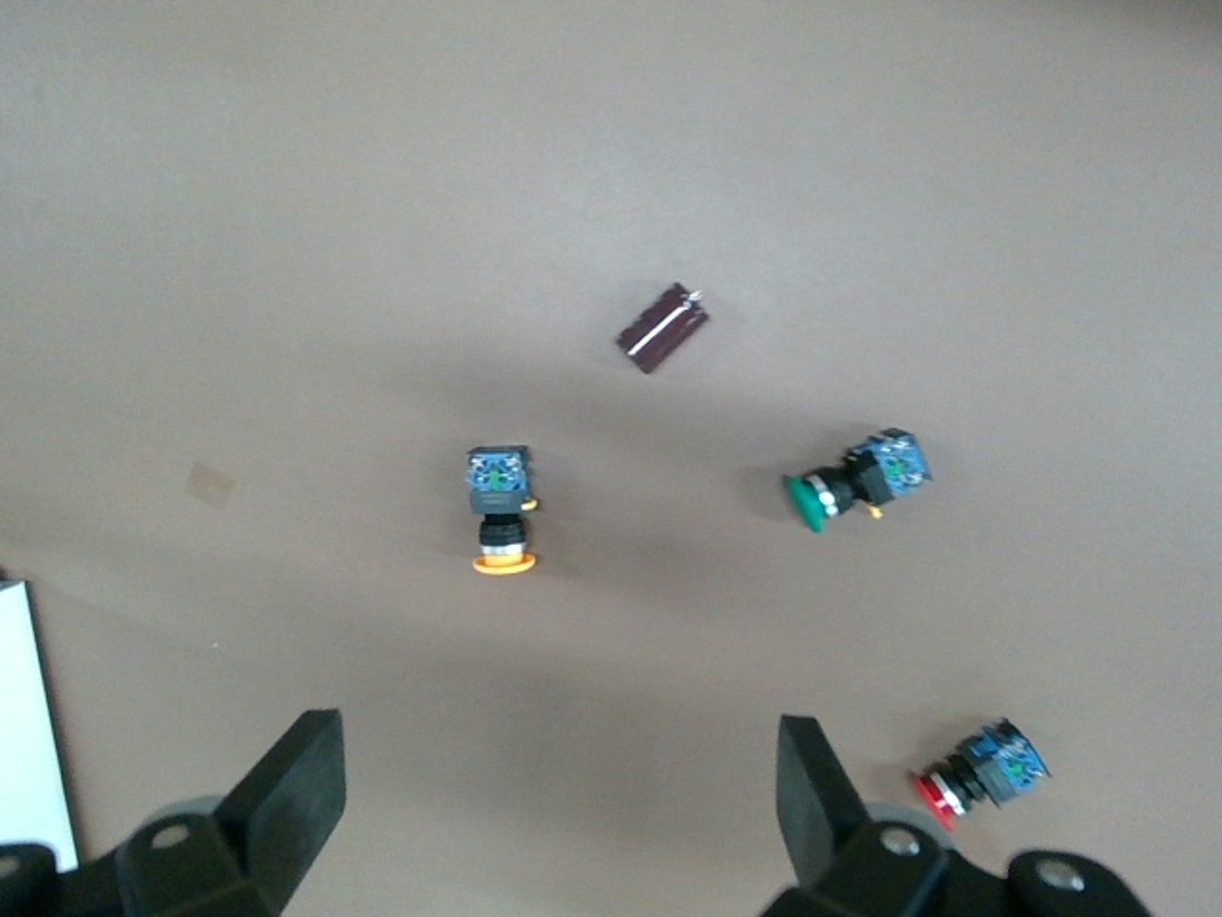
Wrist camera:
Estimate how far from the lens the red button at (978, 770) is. 48.0 centimetres.
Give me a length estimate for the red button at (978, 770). 8.0 centimetres.
